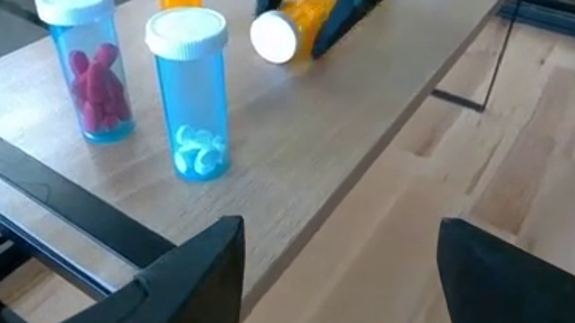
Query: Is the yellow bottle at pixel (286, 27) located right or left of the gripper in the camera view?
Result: left
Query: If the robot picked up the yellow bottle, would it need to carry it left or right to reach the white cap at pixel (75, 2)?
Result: left
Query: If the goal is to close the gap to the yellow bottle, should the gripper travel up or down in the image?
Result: up
